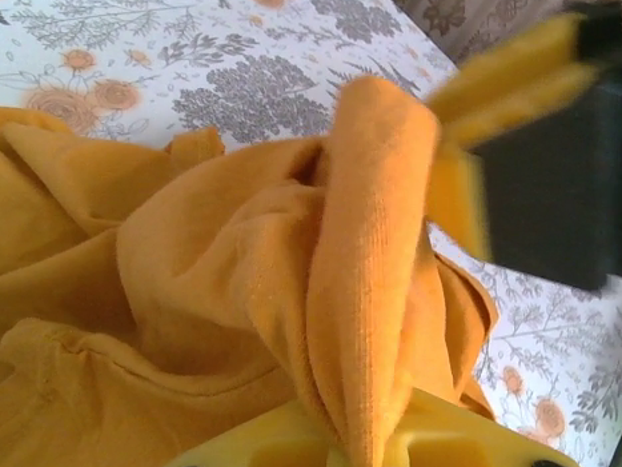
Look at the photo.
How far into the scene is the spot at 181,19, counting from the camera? 46.4 cm
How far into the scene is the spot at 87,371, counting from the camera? 19.5 cm
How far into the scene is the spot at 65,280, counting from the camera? 22.0 cm
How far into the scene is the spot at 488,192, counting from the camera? 12.9 cm
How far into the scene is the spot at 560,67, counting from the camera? 15.6 cm
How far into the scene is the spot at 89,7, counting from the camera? 42.3 cm
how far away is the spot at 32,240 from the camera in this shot 24.7 cm
